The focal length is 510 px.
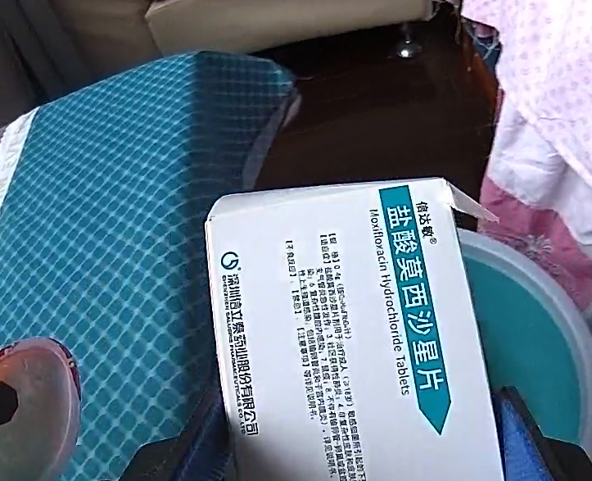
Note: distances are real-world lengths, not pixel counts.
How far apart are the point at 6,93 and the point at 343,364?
1.242m

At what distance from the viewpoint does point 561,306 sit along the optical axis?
0.276 m

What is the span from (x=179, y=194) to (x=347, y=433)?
26.1 cm

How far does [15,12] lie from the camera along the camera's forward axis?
92.1cm

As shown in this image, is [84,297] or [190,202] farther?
[190,202]

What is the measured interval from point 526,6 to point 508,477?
40.0 cm

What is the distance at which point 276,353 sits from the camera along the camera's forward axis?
109mm

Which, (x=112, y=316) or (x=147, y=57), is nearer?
(x=112, y=316)

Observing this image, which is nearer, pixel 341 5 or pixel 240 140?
pixel 240 140

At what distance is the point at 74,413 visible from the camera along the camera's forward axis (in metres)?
0.173

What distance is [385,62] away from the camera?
1220mm

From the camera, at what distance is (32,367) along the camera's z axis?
0.577 feet

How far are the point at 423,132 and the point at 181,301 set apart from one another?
884 millimetres

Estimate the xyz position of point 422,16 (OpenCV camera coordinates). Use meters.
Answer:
(0.280, -0.525, 1.067)

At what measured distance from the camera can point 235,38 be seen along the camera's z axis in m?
1.072

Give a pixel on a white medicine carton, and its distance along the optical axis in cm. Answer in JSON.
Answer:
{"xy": [361, 408], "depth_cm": 10.3}

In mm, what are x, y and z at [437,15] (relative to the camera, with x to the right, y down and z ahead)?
(364, -614, 1227)

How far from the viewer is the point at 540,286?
0.949ft
